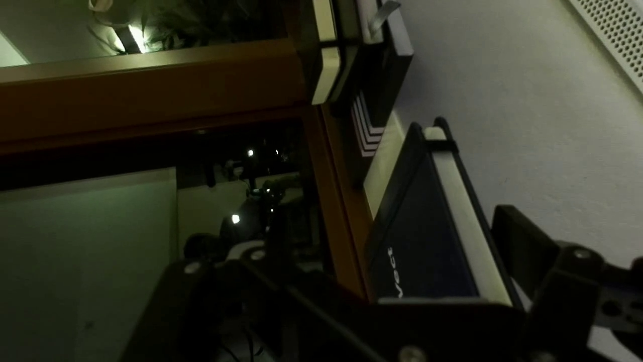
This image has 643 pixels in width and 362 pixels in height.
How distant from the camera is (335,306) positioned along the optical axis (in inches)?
3.36

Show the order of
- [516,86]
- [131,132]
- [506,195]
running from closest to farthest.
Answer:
1. [506,195]
2. [516,86]
3. [131,132]

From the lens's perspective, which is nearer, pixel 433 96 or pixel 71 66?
pixel 433 96

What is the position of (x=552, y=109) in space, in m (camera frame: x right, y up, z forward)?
(0.171, 0.054, 0.275)

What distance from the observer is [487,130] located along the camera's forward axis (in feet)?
0.879

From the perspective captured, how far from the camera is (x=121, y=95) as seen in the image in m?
0.429

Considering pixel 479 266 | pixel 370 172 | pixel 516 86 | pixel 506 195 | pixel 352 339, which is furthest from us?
pixel 370 172

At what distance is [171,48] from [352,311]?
608 mm

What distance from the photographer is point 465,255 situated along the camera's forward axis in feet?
0.510

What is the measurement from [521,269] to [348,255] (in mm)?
280

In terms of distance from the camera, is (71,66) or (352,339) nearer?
(352,339)

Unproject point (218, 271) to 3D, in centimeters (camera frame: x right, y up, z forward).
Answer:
(-3.2, -2.7, 11.3)

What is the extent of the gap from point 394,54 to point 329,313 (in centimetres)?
17.2

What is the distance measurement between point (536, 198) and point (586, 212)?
0.031 meters

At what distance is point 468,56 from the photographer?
0.308 meters

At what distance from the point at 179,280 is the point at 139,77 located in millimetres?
381

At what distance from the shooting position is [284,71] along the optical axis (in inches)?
17.67

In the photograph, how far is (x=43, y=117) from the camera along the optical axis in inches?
17.17

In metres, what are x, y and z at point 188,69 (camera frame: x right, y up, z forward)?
(-0.152, 0.127, 0.416)

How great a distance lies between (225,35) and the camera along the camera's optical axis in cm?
60.7

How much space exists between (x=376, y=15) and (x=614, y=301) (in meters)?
0.175

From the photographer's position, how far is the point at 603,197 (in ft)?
0.789
